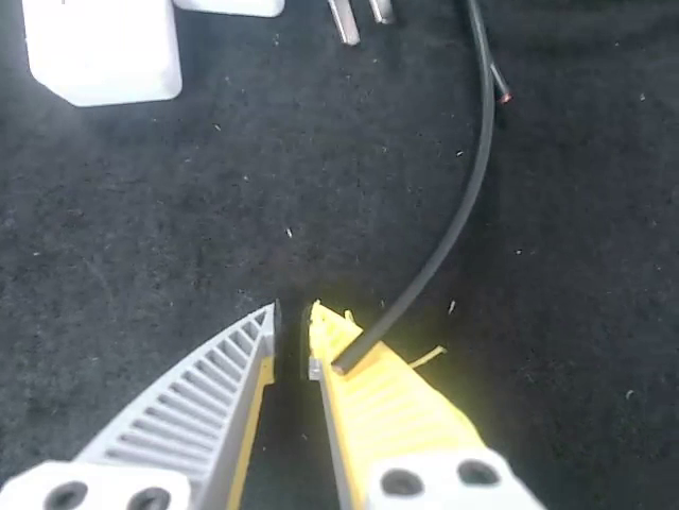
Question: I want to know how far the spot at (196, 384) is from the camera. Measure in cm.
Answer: About 9.5cm

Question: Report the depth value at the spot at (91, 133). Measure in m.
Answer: About 0.123m

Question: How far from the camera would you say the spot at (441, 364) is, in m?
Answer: About 0.131m

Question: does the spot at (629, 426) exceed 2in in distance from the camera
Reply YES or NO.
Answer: YES

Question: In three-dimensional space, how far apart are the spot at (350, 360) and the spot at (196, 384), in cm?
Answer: About 3.1cm

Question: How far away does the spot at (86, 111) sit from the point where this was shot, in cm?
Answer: About 12.3cm

